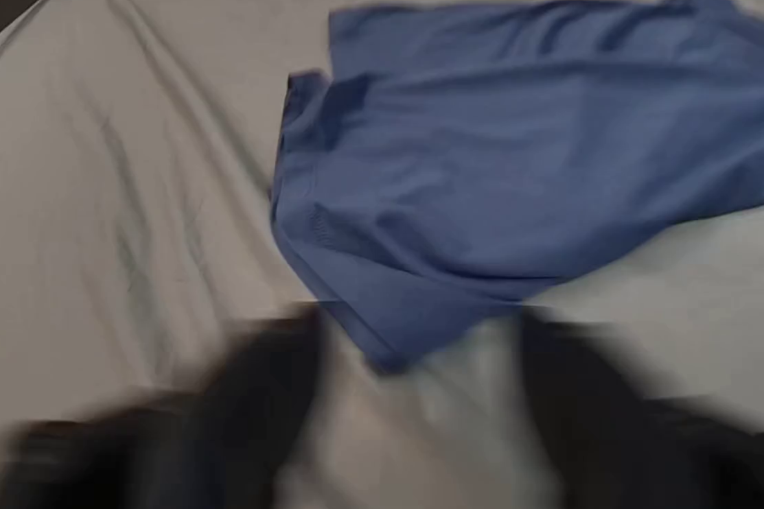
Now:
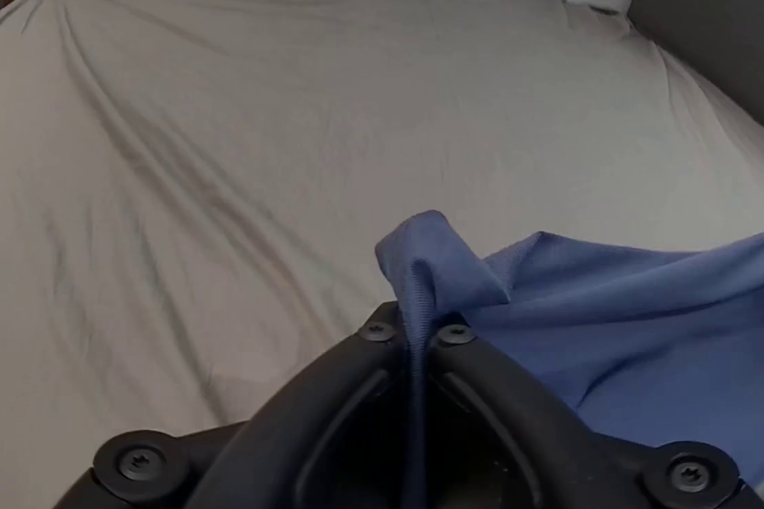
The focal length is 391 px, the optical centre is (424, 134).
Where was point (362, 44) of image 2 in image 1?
out of view
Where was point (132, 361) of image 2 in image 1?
[110, 210]
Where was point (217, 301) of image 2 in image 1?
[214, 140]
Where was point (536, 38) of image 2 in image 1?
out of view
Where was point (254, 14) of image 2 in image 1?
out of view
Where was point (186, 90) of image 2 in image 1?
out of view
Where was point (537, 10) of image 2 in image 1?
out of view
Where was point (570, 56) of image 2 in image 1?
out of view
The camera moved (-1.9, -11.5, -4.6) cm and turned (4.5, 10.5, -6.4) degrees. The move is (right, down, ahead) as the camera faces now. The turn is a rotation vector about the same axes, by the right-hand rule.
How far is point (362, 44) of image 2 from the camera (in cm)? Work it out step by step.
Same point in image 1: out of view, so can't triangulate
Depth ≈ 62.2 cm
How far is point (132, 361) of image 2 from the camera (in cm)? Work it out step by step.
Same point in image 1: (110, 210)
Lens distortion: too large to triangulate
Depth ≈ 17.9 cm
